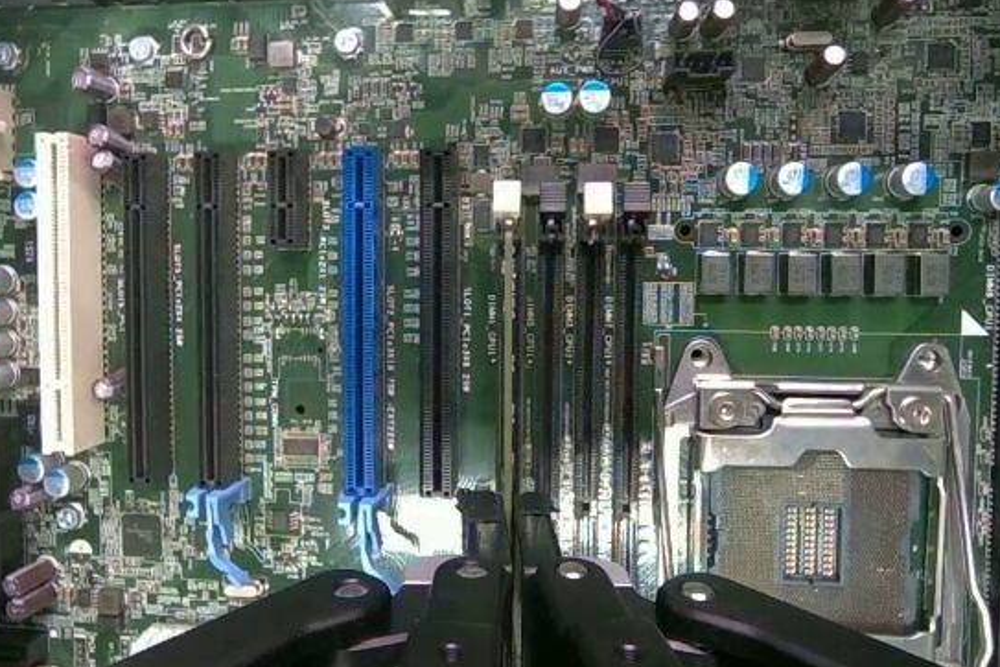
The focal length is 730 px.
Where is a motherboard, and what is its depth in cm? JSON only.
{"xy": [652, 266], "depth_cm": 18.9}
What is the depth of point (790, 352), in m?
0.19
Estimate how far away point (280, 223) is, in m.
0.20
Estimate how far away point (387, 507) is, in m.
0.20
